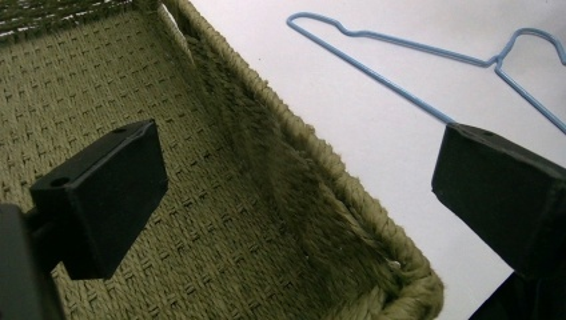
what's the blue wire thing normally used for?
hanging up clothes

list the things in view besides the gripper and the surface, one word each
basket, hanger

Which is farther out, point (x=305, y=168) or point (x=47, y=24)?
Point (x=47, y=24) is deeper.

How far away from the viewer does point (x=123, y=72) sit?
It's 26.7 cm away.

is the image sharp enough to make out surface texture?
Yes, it's a bit soft but the woven texture is still clear.

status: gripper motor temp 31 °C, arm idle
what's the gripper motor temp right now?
The gripper motor is at 31 °C.

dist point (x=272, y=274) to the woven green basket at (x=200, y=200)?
It's about 7.0 cm.

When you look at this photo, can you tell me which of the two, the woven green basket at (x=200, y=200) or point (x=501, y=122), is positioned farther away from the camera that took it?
Point (x=501, y=122) is the farther one.

